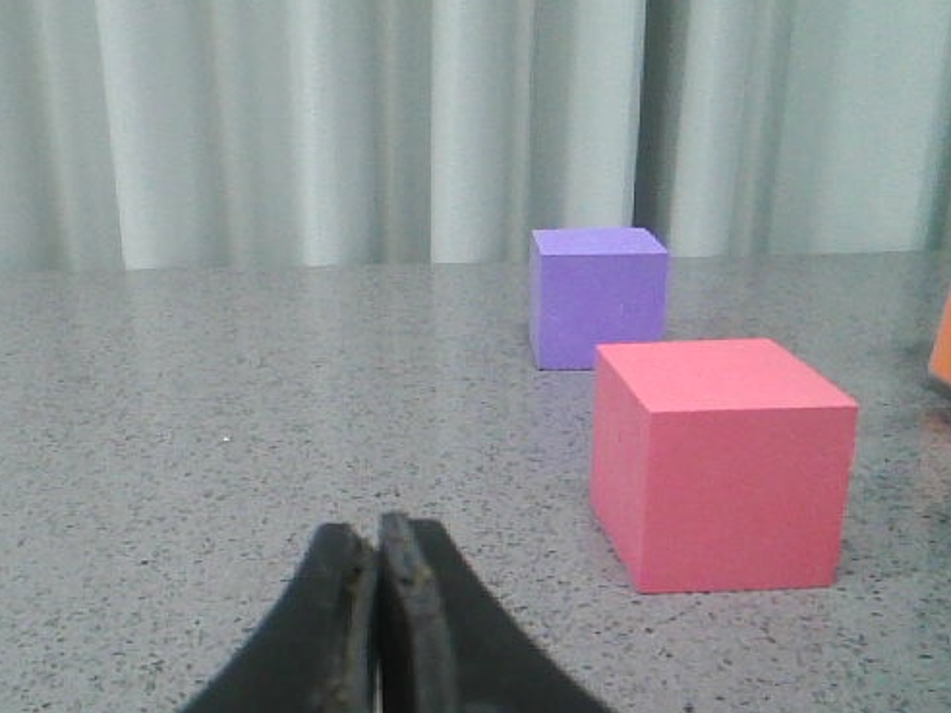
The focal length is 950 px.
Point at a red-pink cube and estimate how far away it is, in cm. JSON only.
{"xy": [723, 439], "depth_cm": 27.2}
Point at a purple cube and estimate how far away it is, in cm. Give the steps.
Pixel: (598, 277)
Opposite edges: (532, 298), (663, 298)
Size in the image = 663 - 532 = 131 px
Actual size ≈ 6.3 cm
Depth = focal length * actual size / size in the image = 950 * 6.3 / 131 = 45.7 cm
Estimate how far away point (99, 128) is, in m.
0.692
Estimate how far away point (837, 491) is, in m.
0.279
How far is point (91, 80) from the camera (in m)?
0.682
